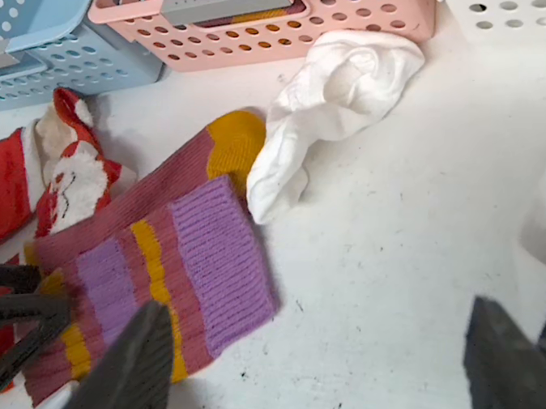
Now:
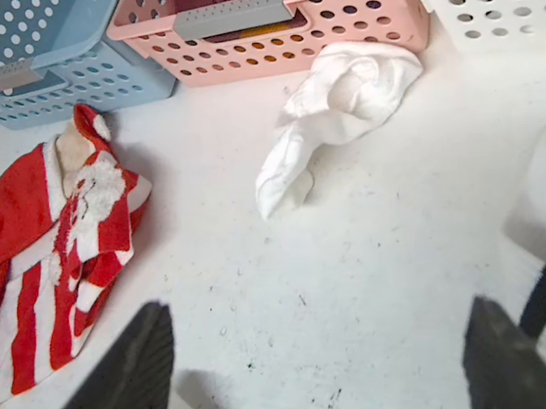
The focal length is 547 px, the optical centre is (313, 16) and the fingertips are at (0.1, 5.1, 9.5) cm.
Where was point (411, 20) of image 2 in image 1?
[417, 9]
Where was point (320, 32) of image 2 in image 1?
[319, 19]
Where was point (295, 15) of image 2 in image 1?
[293, 1]
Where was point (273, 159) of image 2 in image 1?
[266, 157]
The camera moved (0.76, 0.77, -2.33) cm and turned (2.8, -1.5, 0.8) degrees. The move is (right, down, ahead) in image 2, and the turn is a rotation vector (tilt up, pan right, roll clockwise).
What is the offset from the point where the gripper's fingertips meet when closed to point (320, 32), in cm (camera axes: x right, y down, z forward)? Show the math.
Match in image 1: (319, 19)
Lens distortion: small
Without the rotation = (319, 19) rotated by (-2.8, 1.5, -0.8) degrees = (334, 46)
Disparity in x = 334 − 320 = 14 px
Pixels from centre = 334 − 313 = 21 px
Depth = (focal length × move right − pixels from centre × move ahead) / disparity = (547 × 0.76 − 21 × (-2.33)) / 14 = (415.72 − (-48.93)) / 14 = 464.65 / 14 = 33.2 cm
Right of the camera = (x − centre x) × depth / focal length = (320 − 313) × 33.2 / 547 = 0.4 cm
Down from the camera = (y − centre y) × depth / focal length = (32 − 16) × 33.2 / 547 = 1.0 cm
Offset = (right, down, depth) − fingertips = (0.4, 1.0, 33.2) − (0.1, 5.1, 9.5) = (0.3, -4.1, 23.7) cm
Between the fingers? no
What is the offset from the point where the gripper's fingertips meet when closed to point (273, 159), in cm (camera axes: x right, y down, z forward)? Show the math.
Match in image 1: (266, 157)
Lens distortion: small
Without the rotation = (266, 157) rotated by (-2.8, 1.5, -0.8) degrees = (282, 186)
Disparity in y = 186 − 159 = 27 px
Pixels from centre = 186 − 16 = 170 px
Depth = (focal length × move down − pixels from centre × move ahead) / disparity = (547 × 0.77 − 170 × (-2.33)) / 27 = (421.19 − (-396.1)) / 27 = 817.29 / 27 = 30.3 cm
Right of the camera ≈ -2.2 cm
Down from the camera ≈ 7.4 cm
Offset = (right, down, depth) − fingertips = (-2.2, 7.4, 30.3) − (0.1, 5.1, 9.5) = (-2.3, 2.3, 20.8) cm
Between the fingers? no
